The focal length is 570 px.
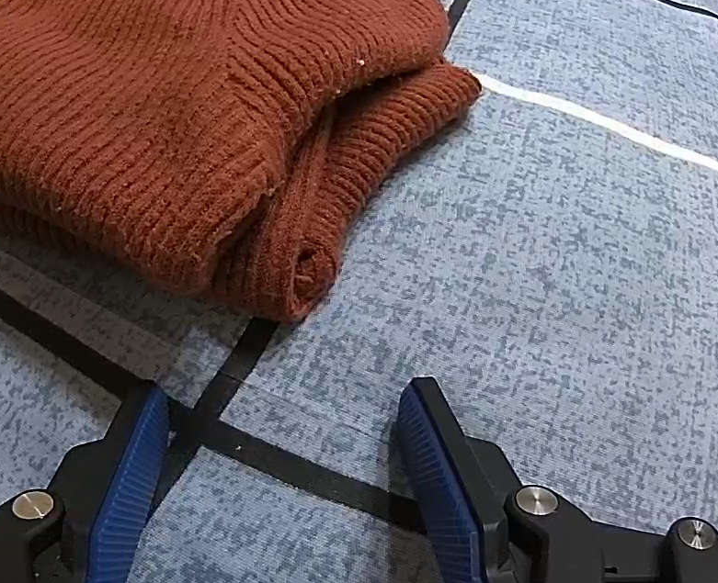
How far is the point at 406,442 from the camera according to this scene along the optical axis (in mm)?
116

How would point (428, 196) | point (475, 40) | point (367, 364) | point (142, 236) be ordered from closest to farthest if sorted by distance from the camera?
point (142, 236) → point (367, 364) → point (428, 196) → point (475, 40)

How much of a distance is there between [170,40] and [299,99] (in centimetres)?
5.0

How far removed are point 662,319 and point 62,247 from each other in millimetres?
170

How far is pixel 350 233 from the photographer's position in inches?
6.03

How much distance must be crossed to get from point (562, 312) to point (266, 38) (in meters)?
0.11

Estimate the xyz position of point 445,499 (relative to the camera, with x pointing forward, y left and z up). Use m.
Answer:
(0.089, -0.015, -0.034)

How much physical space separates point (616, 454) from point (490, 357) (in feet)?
0.13

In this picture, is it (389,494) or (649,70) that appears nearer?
(389,494)

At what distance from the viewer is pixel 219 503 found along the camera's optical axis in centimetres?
11.1

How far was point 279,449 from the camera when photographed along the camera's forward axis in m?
0.12

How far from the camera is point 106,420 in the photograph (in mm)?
118

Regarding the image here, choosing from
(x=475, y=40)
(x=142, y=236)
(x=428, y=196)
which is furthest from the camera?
(x=475, y=40)

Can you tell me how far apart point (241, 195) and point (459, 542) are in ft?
0.24

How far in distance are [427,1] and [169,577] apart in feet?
0.62

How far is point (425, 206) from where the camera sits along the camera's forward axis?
16.1 cm

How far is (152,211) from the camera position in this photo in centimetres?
10.7

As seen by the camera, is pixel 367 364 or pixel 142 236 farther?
pixel 367 364

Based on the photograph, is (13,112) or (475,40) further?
(475,40)

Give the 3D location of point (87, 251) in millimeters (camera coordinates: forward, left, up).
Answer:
(144, 75, 11)

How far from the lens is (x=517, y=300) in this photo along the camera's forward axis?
14.7cm

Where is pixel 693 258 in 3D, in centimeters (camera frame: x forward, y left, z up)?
(16.0, -10.9, 0.9)

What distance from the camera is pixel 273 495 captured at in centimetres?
11.4
